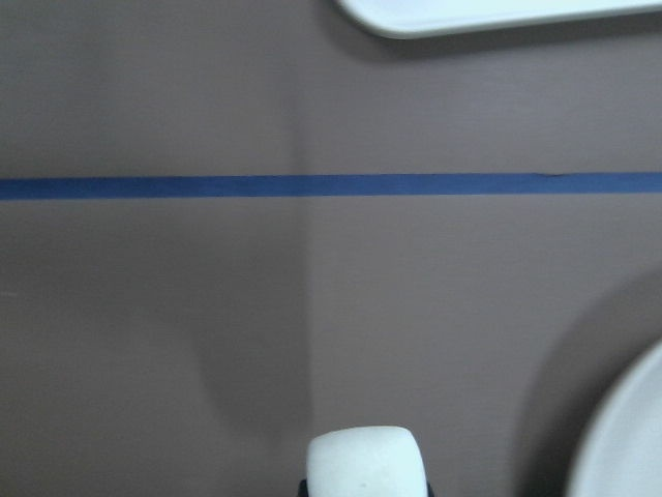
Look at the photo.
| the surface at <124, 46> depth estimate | 22.1cm |
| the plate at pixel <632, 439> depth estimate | 21.9cm |
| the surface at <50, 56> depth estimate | 21.9cm |
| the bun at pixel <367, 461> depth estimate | 13.4cm |
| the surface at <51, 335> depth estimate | 22.0cm |
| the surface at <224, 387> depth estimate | 22.2cm |
